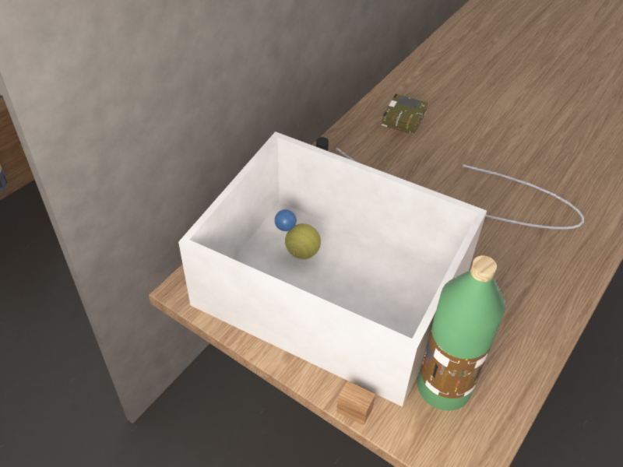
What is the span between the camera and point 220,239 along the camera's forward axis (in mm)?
1202

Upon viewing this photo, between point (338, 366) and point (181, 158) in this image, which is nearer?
point (338, 366)

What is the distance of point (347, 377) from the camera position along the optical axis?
1124mm

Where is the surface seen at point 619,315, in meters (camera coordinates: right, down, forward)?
(0.926, 0.247, 2.110)

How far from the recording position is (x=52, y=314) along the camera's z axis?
2071 millimetres

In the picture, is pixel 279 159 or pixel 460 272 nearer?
pixel 460 272

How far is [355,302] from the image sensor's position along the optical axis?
122.8 centimetres

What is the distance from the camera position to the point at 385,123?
1.54 metres

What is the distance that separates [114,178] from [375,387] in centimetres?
62.9

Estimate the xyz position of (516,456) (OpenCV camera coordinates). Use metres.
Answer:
(0.529, 0.576, 1.811)

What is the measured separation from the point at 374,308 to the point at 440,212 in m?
0.20

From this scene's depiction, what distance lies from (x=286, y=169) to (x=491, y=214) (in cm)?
41.3

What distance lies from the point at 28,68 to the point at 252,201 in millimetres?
429

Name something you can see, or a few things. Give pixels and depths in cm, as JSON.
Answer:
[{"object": "block", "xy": [355, 402], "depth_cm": 105.3}, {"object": "box", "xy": [404, 114], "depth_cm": 153.1}, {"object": "ball", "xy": [285, 220], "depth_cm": 123.6}, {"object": "bottle", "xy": [461, 336], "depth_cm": 94.5}]

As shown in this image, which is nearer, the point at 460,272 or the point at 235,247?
the point at 460,272

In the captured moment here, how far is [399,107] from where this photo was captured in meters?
1.54

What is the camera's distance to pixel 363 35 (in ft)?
6.32

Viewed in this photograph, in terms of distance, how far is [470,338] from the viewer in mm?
944
